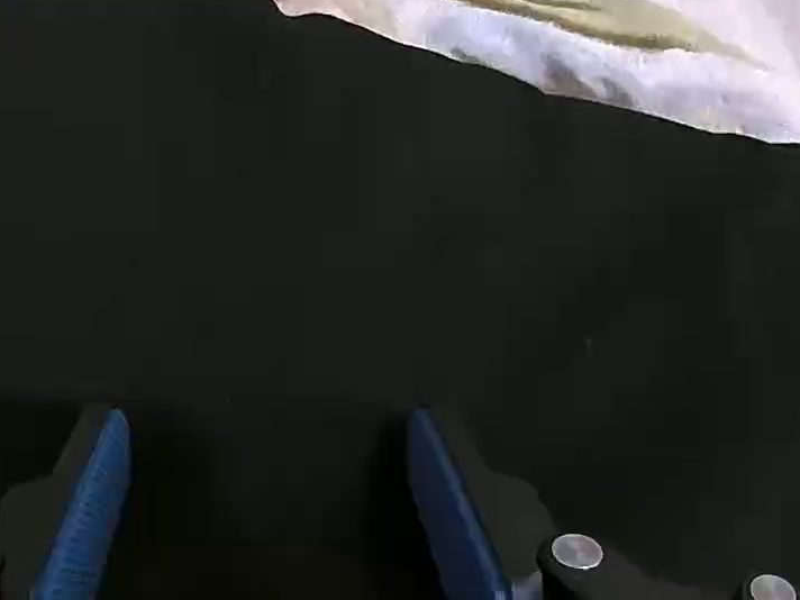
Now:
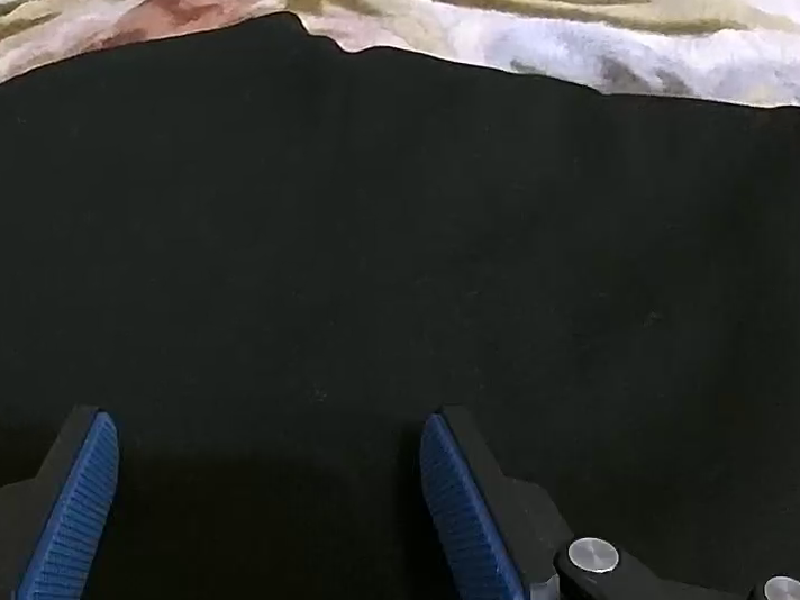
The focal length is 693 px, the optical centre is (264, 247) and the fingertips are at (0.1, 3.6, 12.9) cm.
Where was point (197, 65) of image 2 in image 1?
[132, 12]
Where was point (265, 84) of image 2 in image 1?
[198, 37]
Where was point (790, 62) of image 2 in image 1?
[738, 90]
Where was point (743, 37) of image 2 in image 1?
[693, 59]
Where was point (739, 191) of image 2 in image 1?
[688, 214]
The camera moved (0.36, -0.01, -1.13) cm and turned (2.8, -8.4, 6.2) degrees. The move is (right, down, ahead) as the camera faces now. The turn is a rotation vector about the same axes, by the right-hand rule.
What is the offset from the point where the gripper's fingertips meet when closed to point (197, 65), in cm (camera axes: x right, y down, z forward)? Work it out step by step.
Match in image 1: (132, 12)
Lens distortion: too large to triangulate
Depth ≈ 22.9 cm
Right of the camera ≈ -2.3 cm
Down from the camera ≈ -6.2 cm
From the fingertips = (right, down, depth) - fingertips = (-2.3, -6.2, 22.9) - (0.1, 3.6, 12.9) = (-2.4, -9.8, 10.0) cm
Between the fingers? no
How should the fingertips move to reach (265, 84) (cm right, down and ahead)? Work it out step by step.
Match in image 1: (198, 37)
Lens distortion: too large to triangulate
Depth ≈ 21.3 cm
Right of the camera = (x - centre x) · depth / focal length = (265 - 264) · 21.3 / 693 = 0.0 cm
Down from the camera = (y - centre y) · depth / focal length = (84 - 247) · 21.3 / 693 = -5.0 cm
From the fingertips = (right, down, depth) - fingertips = (0.0, -5.0, 21.3) - (0.1, 3.6, 12.9) = (-0.1, -8.6, 8.4) cm
Between the fingers? no
